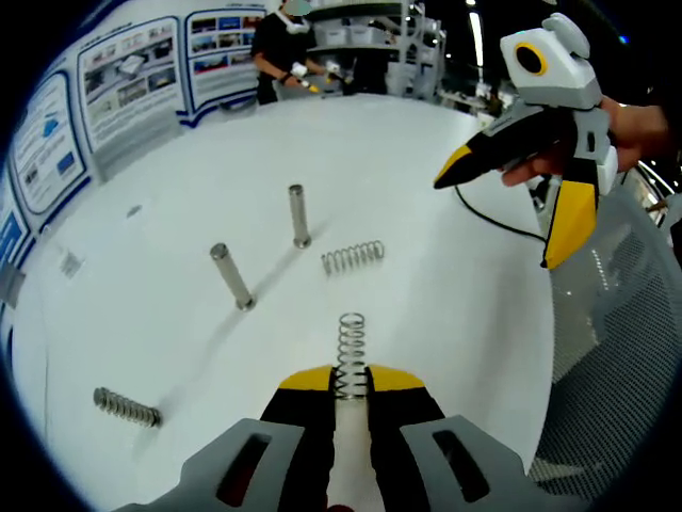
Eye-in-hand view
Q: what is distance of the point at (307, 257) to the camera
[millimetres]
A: 196 mm
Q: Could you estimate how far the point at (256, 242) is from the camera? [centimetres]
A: 20.8 cm
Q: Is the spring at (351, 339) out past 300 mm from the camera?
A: no
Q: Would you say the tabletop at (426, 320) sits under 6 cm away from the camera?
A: no
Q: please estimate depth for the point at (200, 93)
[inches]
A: 52.2 in
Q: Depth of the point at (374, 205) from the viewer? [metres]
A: 0.252 m
